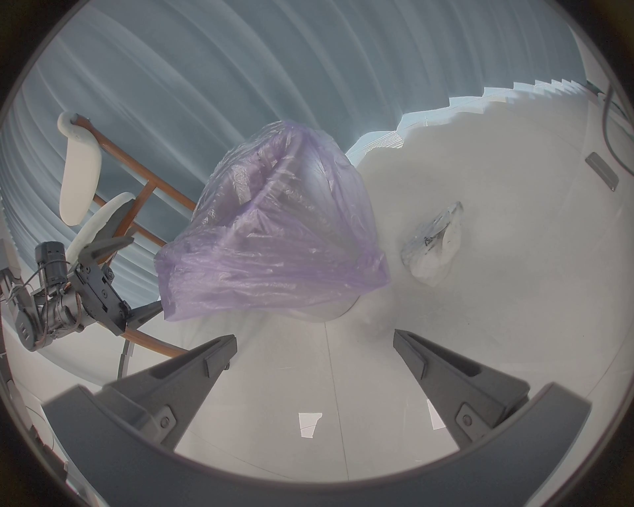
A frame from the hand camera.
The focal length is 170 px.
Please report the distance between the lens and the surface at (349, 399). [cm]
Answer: 18.9 centimetres
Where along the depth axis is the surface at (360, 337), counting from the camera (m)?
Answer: 0.236 metres
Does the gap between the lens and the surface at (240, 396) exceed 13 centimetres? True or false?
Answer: true
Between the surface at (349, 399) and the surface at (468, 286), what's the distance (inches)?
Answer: 8.9 inches
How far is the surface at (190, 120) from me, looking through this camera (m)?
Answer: 0.381 metres
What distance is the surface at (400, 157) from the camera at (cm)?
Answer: 40.1 centimetres
